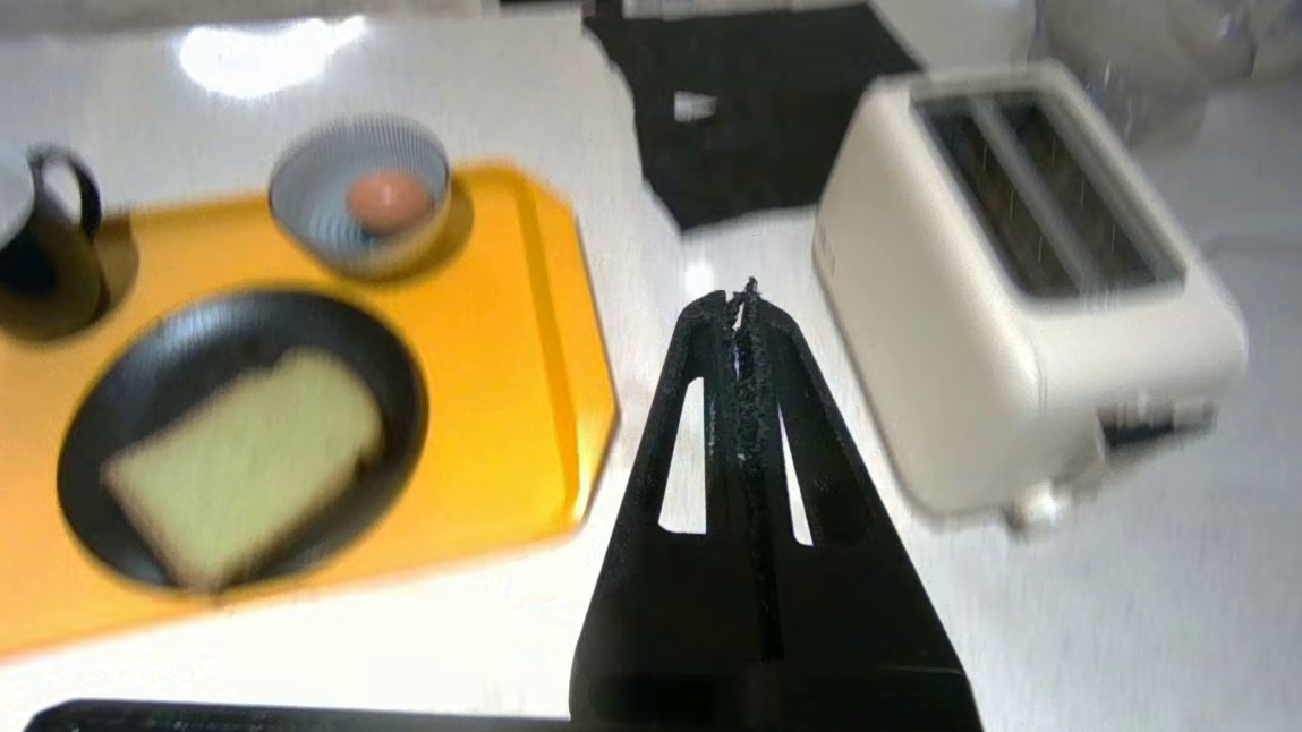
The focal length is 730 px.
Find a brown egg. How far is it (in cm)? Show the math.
Location: (390, 202)
Endpoints: (350, 212), (425, 187)
Span in pixels = √((425 − 350)² + (212 − 187)²) = 79 px
Actual span ≈ 5.2 cm
Depth = focal length × actual span ÷ span in pixels = 730 × 5.2 ÷ 79 = 48.1 cm
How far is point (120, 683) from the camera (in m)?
0.37
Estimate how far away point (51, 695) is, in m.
0.37
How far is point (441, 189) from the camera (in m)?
0.49
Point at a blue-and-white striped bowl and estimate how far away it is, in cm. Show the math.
Location: (359, 145)
Endpoints: (269, 197), (448, 197)
Span in pixels = 448 − 269 = 179 px
Actual span ≈ 11.3 cm
Depth = focal length × actual span ÷ span in pixels = 730 × 11.3 ÷ 179 = 46.1 cm
